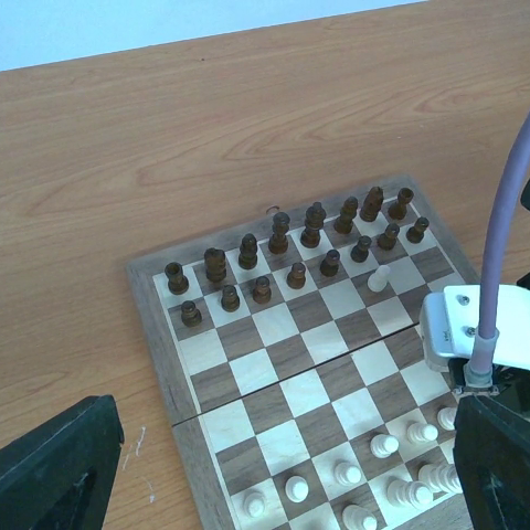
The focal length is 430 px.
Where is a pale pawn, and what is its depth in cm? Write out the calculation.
Location: (402, 494)
Opposite edges: (388, 492), (432, 496)
Size in pixels = √((432 − 388)² + (496 − 492)²) = 44 px
True size ≈ 3.0 cm
Depth = focal length × true size ÷ size in pixels = 430 × 3.0 ÷ 44 = 29.3 cm
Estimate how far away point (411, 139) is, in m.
0.490
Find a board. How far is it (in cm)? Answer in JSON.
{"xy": [235, 374], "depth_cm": 32.9}
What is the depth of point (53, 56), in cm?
49.9
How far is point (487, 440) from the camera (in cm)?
7.9
